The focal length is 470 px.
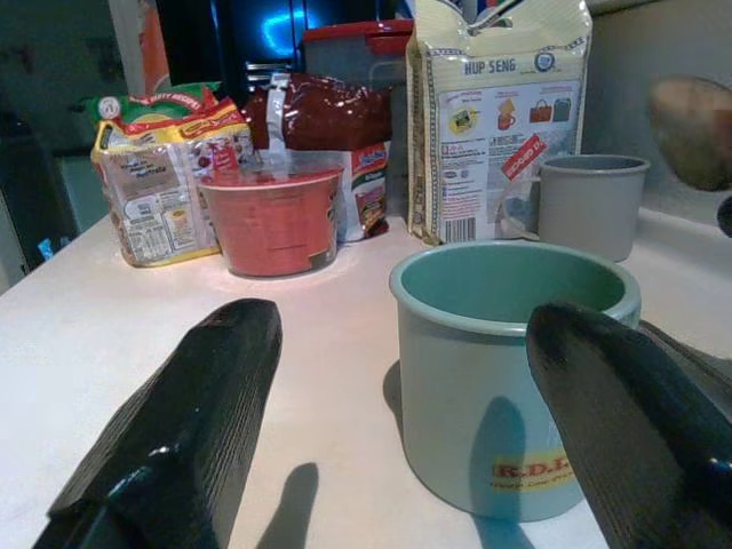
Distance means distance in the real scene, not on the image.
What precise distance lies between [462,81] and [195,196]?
27.2cm

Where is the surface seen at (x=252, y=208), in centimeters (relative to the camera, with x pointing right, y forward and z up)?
(-9.5, 37.5, 4.9)

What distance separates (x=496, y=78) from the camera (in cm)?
39.4

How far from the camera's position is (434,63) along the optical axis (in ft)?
1.29

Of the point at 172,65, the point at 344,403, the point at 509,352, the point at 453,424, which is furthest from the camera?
the point at 172,65

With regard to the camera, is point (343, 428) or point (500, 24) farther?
point (500, 24)

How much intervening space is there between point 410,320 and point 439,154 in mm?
292

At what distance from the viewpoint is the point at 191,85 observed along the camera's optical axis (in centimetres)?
53.1

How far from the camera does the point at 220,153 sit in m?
0.46

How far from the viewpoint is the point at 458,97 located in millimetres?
396

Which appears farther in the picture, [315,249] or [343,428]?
[315,249]

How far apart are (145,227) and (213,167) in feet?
0.28

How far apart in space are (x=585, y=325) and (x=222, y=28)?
22.96 inches

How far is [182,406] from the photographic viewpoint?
6.2 cm

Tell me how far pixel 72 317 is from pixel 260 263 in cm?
14.9

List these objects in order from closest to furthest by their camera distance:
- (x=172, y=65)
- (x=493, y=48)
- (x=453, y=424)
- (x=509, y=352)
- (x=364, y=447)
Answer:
(x=509, y=352) < (x=453, y=424) < (x=364, y=447) < (x=493, y=48) < (x=172, y=65)

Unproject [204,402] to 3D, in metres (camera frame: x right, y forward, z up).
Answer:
(-0.023, 0.063, -0.018)

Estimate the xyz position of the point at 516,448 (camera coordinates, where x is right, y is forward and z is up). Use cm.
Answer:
(4.7, 14.7, -5.8)

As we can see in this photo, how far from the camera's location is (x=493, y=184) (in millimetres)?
433

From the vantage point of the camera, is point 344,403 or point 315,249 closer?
point 344,403

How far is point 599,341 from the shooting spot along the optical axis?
0.254ft

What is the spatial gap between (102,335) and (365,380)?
0.20 meters

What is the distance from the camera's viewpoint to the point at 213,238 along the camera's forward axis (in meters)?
0.47
